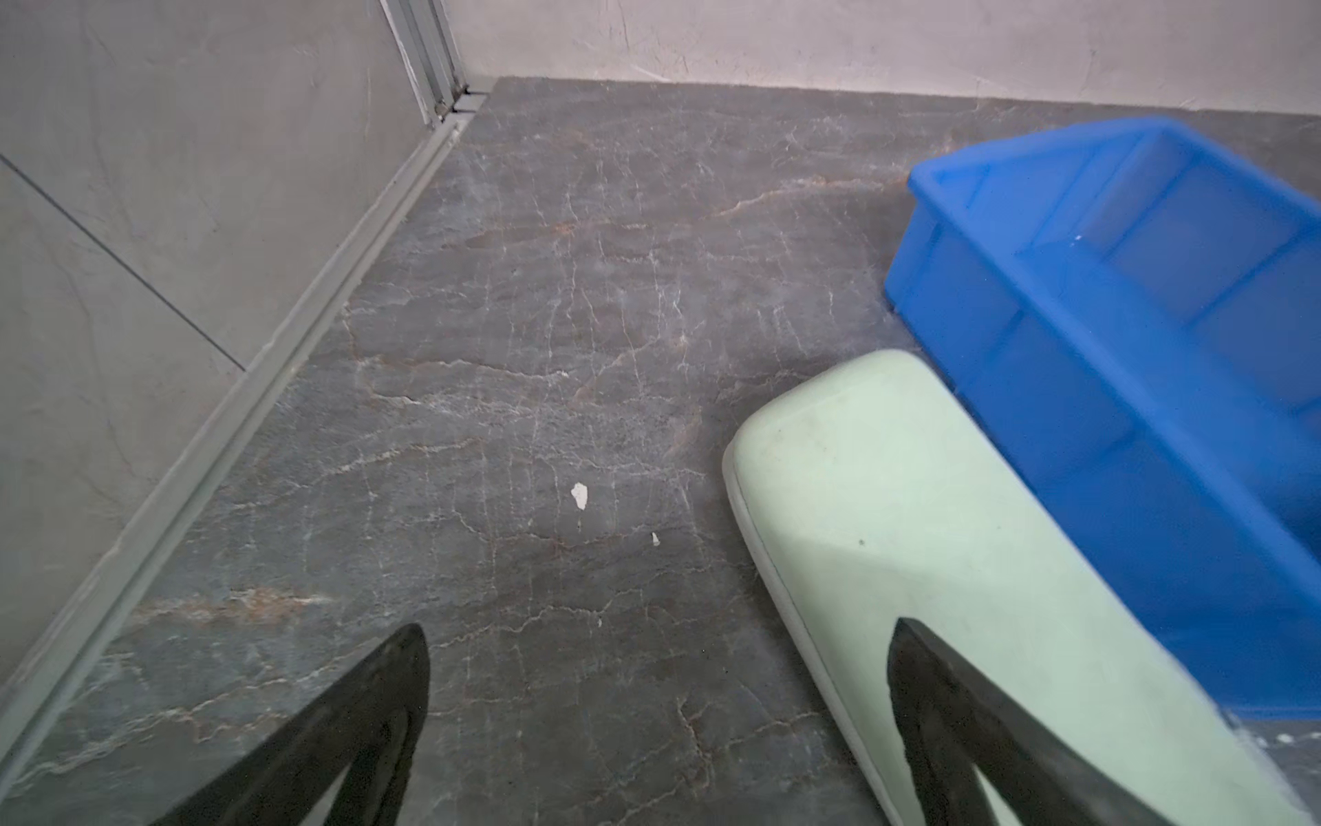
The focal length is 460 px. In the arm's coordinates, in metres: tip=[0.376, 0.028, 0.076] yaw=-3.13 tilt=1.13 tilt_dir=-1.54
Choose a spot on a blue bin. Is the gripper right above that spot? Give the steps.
Blue bin: pixel (1143, 287)
Going straight down, the gripper lands at: (661, 709)
Gap right in the picture ≈ 0.238 m
Gap up in the picture ≈ 0.159 m
Picture right, in the arm's axes = (cos(yaw), sin(yaw)) = (cos(-3.13), sin(-3.13)) = (-1.000, -0.012)
Picture up, in the arm's axes = (-sin(yaw), cos(yaw)) = (0.012, -1.000)
Move = gap right · picture right + gap up · picture up = 0.238 · (-1.000, -0.012) + 0.159 · (0.012, -1.000) = (-0.236, -0.162) m
Goal = tip + move = (0.376, 0.028) + (-0.236, -0.162) = (0.140, -0.134) m
Length of the move = √((-0.236)² + (-0.162)²) = 0.286 m
Lined up (within 0.02 m)? 0.286 ≥ 0.02, so no
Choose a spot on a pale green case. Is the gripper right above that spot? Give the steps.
Pale green case: pixel (930, 535)
Going straight down, the gripper lands at: (661, 709)
Gap right in the picture ≈ 0.075 m
Gap up in the picture ≈ 0.033 m
Picture right, in the arm's axes = (cos(yaw), sin(yaw)) = (cos(-3.13), sin(-3.13)) = (-1.000, -0.012)
Picture up, in the arm's axes = (-sin(yaw), cos(yaw)) = (0.012, -1.000)
Move = gap right · picture right + gap up · picture up = 0.075 · (-1.000, -0.012) + 0.033 · (0.012, -1.000) = (-0.075, -0.034) m
Goal = tip + move = (0.376, 0.028) + (-0.075, -0.034) = (0.301, -0.006) m
Length of the move = √((-0.075)² + (-0.034)²) = 0.082 m
Lined up (within 0.02 m)? 0.082 ≥ 0.02, so no
